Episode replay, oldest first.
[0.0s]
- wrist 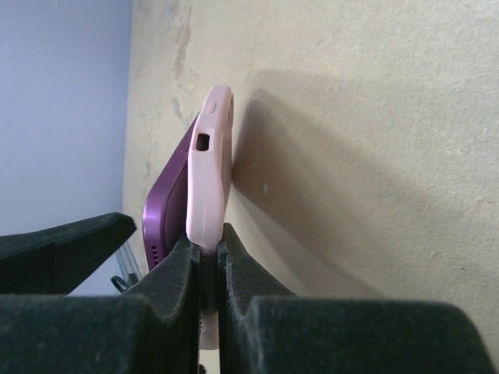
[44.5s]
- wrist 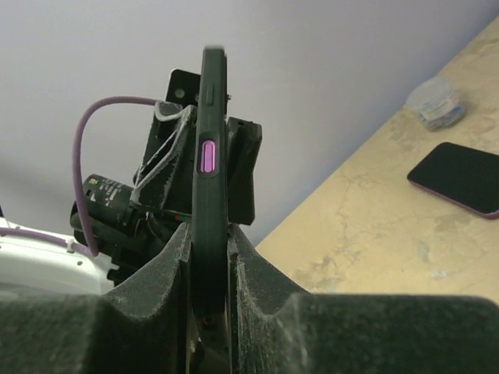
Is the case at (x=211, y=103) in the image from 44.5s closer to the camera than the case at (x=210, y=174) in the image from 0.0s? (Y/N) N
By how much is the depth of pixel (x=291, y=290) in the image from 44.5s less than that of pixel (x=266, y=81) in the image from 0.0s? 0.145m
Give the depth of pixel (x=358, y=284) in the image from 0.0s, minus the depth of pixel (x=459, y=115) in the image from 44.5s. -0.379m
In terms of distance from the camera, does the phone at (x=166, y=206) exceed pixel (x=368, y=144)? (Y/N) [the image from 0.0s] N
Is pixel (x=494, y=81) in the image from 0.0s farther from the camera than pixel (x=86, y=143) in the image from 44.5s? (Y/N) N
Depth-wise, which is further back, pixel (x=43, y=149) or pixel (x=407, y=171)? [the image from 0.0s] pixel (x=43, y=149)
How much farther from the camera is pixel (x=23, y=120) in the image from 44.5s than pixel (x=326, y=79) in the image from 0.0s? 0.420m
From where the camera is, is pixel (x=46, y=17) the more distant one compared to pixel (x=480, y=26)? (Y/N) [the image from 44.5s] N
